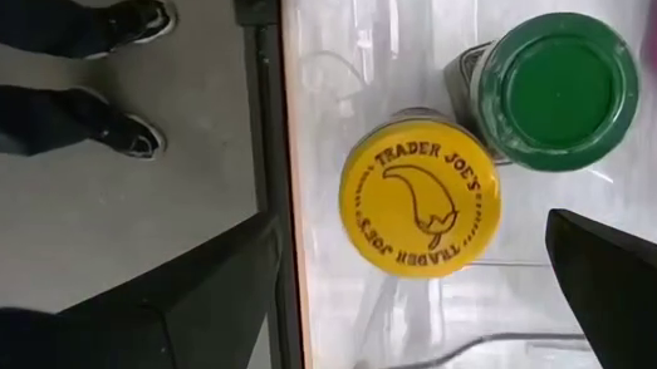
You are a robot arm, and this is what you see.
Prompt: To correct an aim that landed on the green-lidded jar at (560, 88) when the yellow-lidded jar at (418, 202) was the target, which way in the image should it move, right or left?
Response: left

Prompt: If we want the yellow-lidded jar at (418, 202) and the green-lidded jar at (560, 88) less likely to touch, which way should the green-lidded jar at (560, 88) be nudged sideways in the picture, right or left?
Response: right

